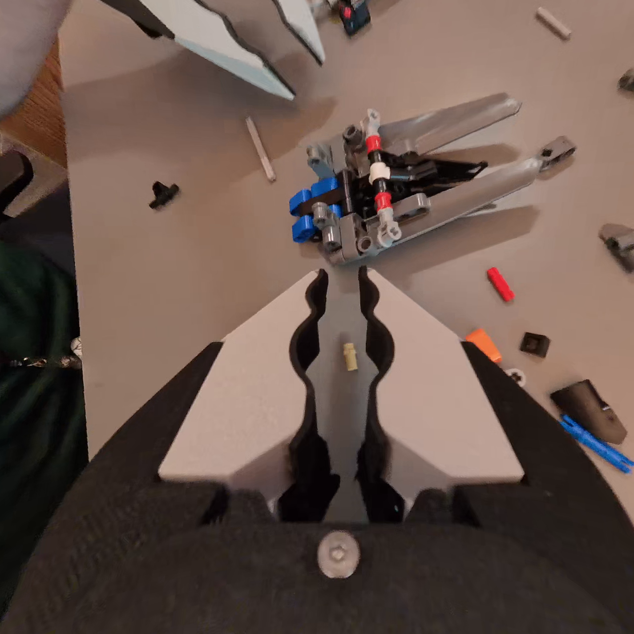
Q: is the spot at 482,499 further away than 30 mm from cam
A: Yes.
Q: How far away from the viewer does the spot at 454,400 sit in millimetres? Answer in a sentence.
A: From the viewpoint of this photo, the spot at 454,400 is 77 mm away.
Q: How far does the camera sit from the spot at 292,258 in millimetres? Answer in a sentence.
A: The distance from the camera to the spot at 292,258 is 199 mm.
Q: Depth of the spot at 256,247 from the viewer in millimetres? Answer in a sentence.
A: The camera is separated from the spot at 256,247 by 213 mm.
